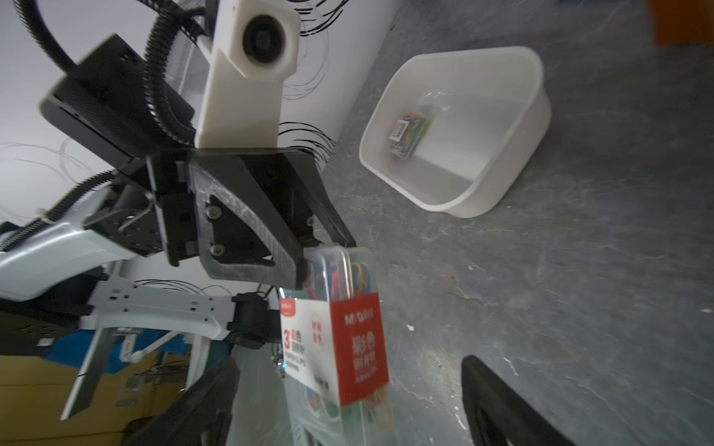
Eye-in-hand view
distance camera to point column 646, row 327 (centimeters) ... 16.8
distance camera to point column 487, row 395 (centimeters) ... 7.7
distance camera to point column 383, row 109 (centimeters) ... 41.5
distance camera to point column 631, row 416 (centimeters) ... 16.2
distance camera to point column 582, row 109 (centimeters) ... 23.3
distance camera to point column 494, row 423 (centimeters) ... 7.5
